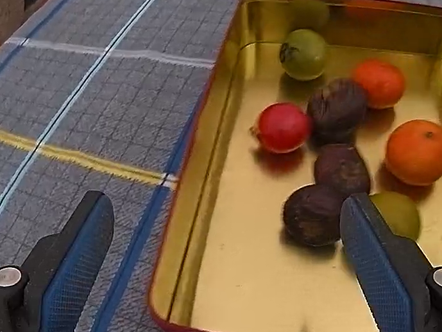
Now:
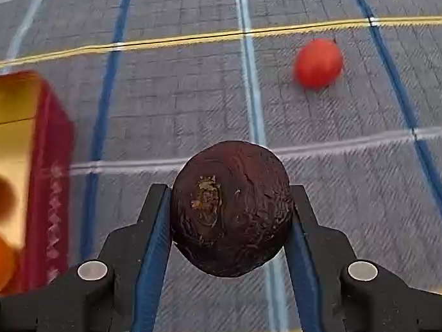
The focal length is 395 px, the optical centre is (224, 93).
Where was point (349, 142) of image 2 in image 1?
out of view
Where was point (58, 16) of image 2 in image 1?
out of view
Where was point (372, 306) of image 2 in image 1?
on the gripper
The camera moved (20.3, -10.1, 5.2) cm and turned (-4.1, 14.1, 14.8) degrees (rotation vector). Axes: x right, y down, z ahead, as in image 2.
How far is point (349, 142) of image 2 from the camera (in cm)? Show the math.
In image 1: out of view, so can't triangulate
Estimated depth: about 23.6 cm
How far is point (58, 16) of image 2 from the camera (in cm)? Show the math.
In image 1: out of view, so can't triangulate
Estimated depth: about 34.5 cm
